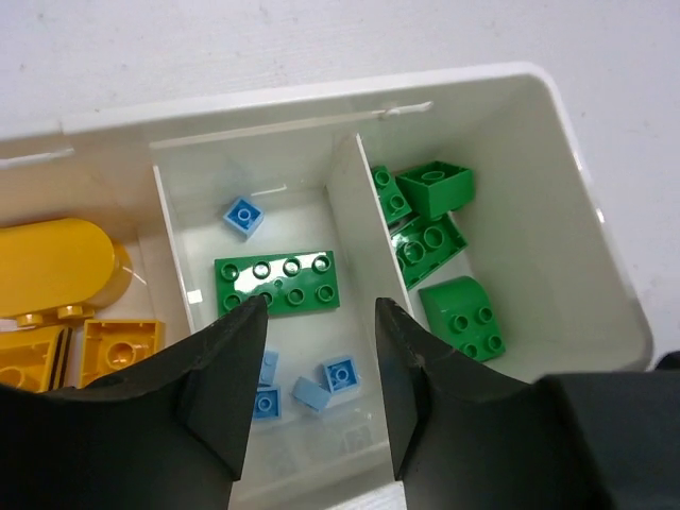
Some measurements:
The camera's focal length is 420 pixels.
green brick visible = true
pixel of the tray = (x=553, y=181)
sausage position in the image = not in frame
